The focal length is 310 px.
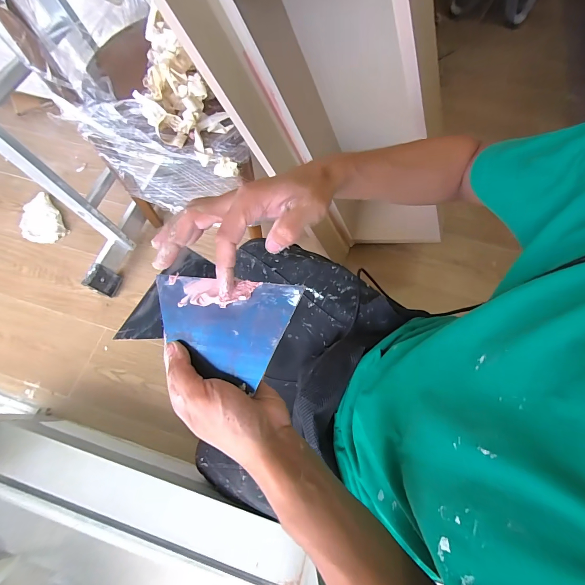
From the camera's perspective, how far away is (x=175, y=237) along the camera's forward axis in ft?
0.870

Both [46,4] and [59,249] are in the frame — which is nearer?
[46,4]

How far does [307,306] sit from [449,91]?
3.884 feet

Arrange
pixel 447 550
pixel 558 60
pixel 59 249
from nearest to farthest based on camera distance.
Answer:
pixel 447 550, pixel 59 249, pixel 558 60

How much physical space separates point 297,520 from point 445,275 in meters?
0.888

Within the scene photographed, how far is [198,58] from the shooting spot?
1.511 feet

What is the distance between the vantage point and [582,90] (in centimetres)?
125.9

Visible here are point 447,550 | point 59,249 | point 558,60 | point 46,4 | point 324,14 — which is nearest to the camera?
point 447,550

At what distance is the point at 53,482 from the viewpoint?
1.979 ft

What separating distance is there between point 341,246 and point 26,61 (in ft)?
2.635

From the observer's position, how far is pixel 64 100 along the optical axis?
0.581 m

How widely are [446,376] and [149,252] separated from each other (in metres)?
0.942

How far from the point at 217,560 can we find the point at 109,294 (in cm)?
73.2

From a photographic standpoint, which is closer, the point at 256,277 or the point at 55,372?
the point at 256,277

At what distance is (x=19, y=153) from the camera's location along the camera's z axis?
0.649m

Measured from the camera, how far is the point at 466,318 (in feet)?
1.062

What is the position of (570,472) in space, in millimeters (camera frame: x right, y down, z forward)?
(148, 96, 165)

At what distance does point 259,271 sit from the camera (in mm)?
616

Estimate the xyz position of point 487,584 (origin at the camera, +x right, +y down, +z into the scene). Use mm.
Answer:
(118, 176, 186)

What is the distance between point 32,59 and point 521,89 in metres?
1.621

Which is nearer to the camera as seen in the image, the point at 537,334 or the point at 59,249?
the point at 537,334

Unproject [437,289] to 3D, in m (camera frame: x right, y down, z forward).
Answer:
(0.444, -0.009, 0.946)

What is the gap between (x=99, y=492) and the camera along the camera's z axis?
23.82 inches
